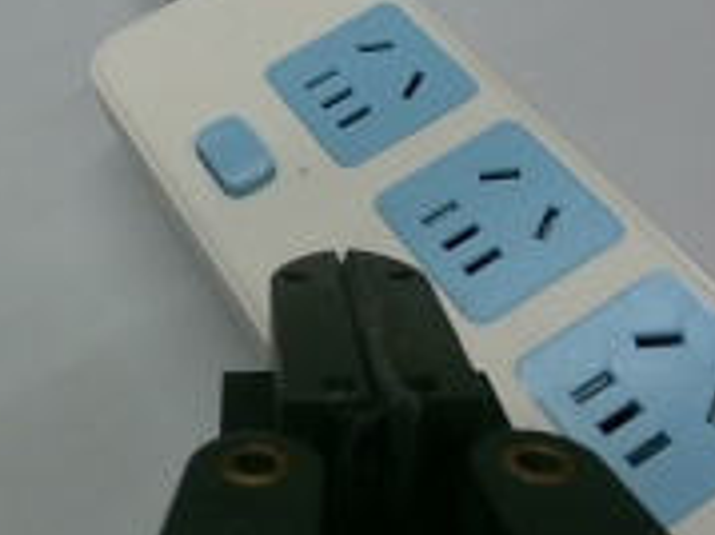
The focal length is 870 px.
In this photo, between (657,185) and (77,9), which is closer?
(657,185)

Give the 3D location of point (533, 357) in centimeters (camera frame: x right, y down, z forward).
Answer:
(2.9, 1.5, 15.1)

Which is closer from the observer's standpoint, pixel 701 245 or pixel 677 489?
pixel 677 489

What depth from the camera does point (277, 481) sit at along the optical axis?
0.07m

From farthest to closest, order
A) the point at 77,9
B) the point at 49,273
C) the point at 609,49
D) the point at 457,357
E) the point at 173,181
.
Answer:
the point at 77,9, the point at 609,49, the point at 49,273, the point at 173,181, the point at 457,357

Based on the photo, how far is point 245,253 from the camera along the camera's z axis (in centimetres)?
16.6

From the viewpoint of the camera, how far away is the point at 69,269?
0.662ft

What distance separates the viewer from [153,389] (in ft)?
0.61

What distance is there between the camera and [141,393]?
18.5cm

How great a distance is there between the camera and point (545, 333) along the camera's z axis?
153 mm

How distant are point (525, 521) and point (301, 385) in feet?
0.08

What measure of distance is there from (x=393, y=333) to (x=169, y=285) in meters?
0.11

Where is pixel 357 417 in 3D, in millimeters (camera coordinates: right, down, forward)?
(0, 14, 82)

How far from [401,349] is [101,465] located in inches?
4.29

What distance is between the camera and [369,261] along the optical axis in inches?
4.79

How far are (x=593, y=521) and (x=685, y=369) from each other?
88 millimetres

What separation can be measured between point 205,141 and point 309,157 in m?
0.02

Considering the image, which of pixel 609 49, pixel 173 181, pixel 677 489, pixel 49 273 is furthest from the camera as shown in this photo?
pixel 609 49

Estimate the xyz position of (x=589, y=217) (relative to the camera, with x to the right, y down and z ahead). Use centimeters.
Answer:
(4.2, -0.9, 16.3)

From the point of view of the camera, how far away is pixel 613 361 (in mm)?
149

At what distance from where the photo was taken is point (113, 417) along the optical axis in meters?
0.18

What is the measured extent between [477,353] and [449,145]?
4.5 cm
